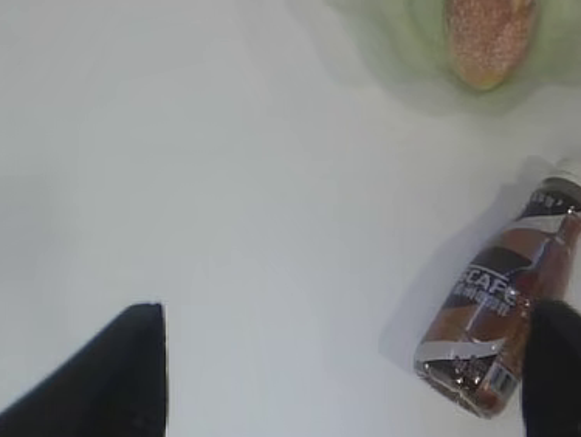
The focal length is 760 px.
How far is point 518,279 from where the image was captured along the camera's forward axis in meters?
0.438

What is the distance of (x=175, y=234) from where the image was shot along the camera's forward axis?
52.6cm

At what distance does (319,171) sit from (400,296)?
0.102 m

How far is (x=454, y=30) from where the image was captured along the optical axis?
48.8 centimetres

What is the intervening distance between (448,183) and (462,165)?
17mm

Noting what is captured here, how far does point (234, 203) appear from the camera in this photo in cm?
52.7

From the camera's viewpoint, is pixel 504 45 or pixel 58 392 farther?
pixel 504 45

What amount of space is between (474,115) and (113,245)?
0.264 meters

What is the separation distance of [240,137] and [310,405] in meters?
0.187

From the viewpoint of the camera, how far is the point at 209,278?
0.516 meters

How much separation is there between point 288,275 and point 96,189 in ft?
0.490

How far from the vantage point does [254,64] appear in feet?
1.814

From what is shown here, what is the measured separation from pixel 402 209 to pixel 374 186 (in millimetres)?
25

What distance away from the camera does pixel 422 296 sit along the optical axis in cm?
49.5

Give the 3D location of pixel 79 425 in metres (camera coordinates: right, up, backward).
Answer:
(-0.023, -0.023, -0.088)

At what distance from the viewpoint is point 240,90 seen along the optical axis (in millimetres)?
549

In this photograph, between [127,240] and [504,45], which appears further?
[127,240]

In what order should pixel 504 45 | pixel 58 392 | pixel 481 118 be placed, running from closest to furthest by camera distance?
pixel 58 392 < pixel 504 45 < pixel 481 118

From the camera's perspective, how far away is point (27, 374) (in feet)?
1.688

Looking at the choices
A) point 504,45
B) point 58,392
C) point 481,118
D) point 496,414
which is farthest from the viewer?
point 481,118

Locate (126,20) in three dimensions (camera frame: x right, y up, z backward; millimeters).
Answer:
(-124, 150, -575)

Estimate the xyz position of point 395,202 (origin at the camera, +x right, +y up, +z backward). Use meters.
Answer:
(0.071, 0.011, -0.513)

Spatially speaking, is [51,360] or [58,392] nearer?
[58,392]
